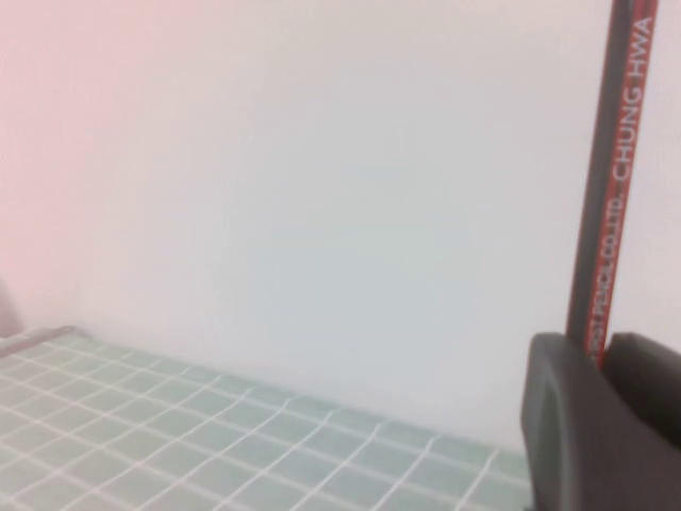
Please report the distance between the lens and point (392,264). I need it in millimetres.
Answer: 563 millimeters
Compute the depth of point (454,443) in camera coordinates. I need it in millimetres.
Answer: 550 millimeters
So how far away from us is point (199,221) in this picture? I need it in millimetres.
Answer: 680 millimeters
